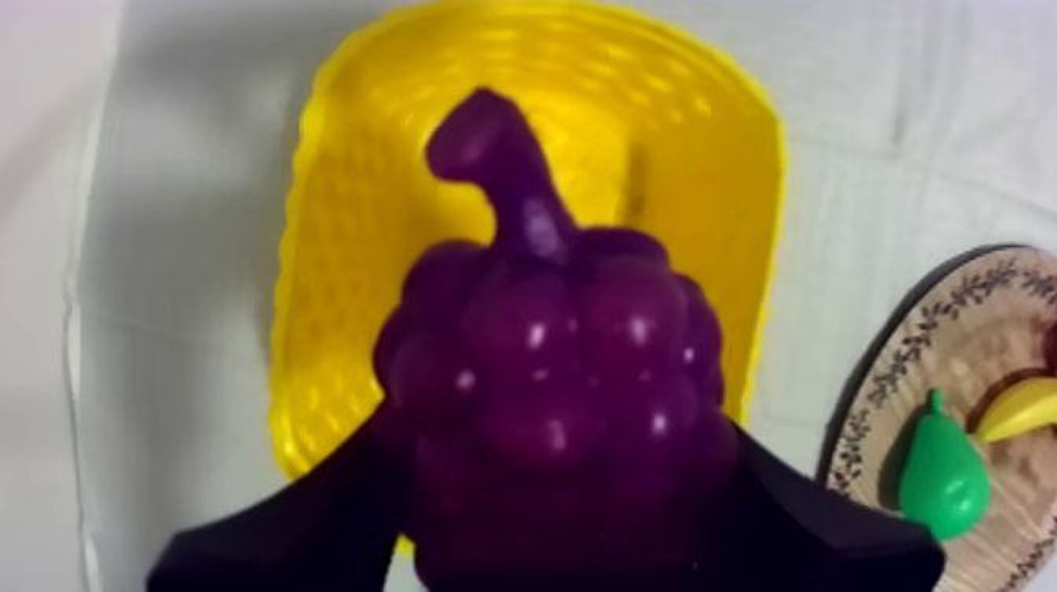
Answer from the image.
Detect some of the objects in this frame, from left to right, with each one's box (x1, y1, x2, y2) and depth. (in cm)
- yellow plastic basket: [271, 0, 783, 477], 31.3 cm
- decorated plate: [821, 247, 1057, 592], 34.1 cm
- green toy pear: [898, 390, 989, 540], 30.4 cm
- yellow toy banana: [975, 376, 1057, 442], 31.9 cm

